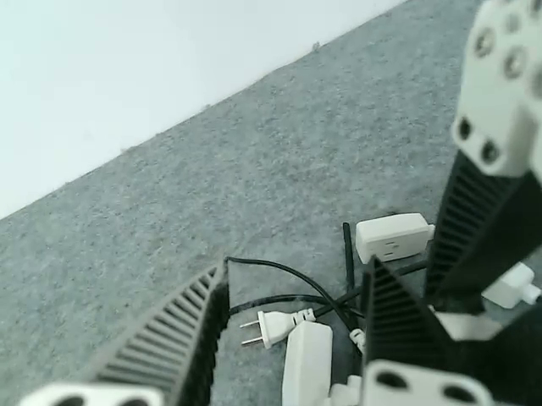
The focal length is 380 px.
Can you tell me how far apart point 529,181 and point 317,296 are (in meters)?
0.178

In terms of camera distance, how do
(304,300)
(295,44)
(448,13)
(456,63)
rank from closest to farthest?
1. (304,300)
2. (456,63)
3. (448,13)
4. (295,44)

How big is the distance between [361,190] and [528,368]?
0.214 m

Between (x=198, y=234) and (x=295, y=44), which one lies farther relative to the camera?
(x=295, y=44)

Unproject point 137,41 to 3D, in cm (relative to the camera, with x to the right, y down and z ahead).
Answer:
(-12.8, -15.9, 37.4)

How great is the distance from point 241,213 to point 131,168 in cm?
13.8

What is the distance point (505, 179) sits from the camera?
0.091 meters

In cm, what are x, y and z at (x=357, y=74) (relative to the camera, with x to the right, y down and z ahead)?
(8.8, -12.9, 37.9)

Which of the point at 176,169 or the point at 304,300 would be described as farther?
the point at 176,169

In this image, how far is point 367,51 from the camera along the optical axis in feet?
1.307

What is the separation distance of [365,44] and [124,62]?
0.247 metres

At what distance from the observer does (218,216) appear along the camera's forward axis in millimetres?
311

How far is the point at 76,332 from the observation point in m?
0.277

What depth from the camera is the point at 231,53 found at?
0.434 meters

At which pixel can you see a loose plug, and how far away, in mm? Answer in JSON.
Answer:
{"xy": [273, 324], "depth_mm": 241}

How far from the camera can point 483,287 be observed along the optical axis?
113mm

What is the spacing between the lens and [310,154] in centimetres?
32.9

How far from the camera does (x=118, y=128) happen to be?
1.312 ft

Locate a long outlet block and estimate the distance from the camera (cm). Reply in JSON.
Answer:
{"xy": [305, 368], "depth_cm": 20.1}
